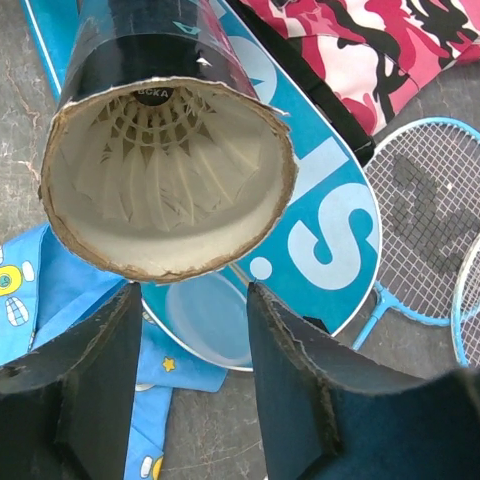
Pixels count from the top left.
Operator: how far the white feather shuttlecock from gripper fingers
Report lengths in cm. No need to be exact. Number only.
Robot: 4
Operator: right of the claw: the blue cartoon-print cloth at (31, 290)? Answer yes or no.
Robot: no
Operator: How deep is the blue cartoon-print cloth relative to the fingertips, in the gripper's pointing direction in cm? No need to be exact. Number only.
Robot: 9
